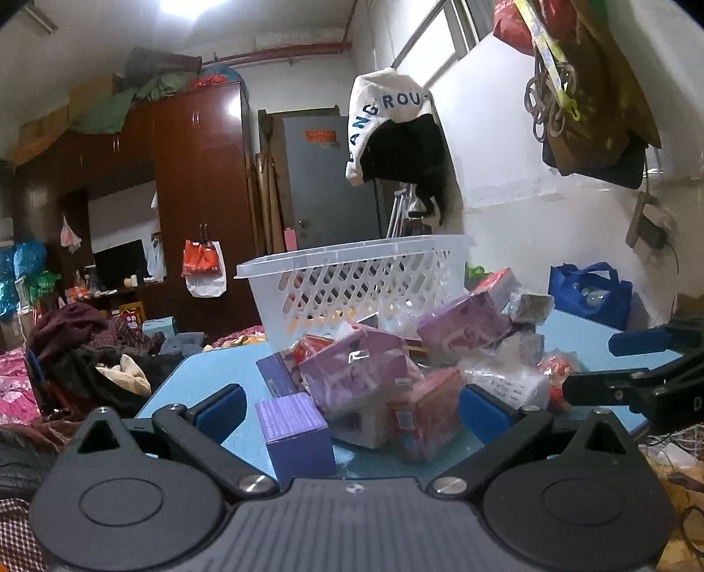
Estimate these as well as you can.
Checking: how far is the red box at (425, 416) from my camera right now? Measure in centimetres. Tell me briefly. Somewhere near 18.9 cm.
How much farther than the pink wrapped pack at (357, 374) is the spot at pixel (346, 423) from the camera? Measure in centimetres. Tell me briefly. Just about 3.5 cm.
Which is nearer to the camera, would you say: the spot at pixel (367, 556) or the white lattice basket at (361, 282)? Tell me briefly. Going with the spot at pixel (367, 556).
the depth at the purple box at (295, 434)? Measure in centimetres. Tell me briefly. 17.9 cm.
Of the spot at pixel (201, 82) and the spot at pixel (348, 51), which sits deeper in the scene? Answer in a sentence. The spot at pixel (348, 51) is further.
